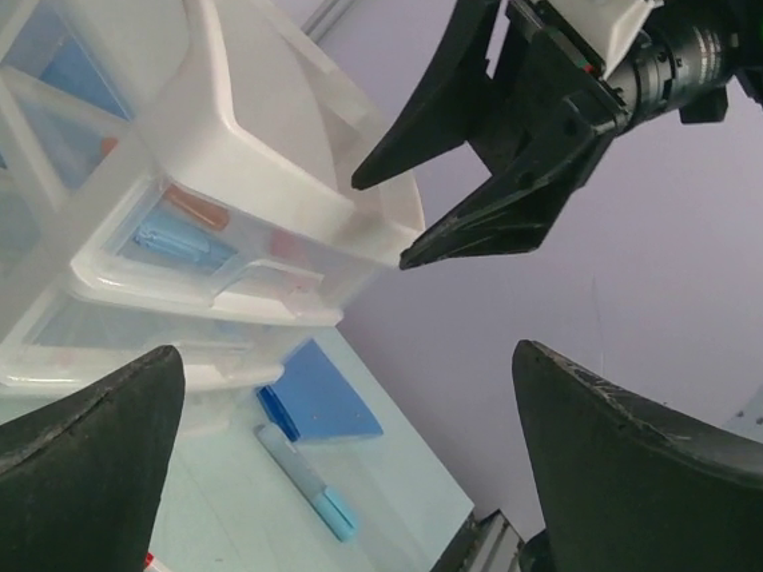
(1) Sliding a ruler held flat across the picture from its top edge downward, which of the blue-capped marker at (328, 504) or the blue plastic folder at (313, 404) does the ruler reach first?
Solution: the blue plastic folder
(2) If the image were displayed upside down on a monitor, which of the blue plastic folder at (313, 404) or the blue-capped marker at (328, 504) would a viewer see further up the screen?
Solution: the blue-capped marker
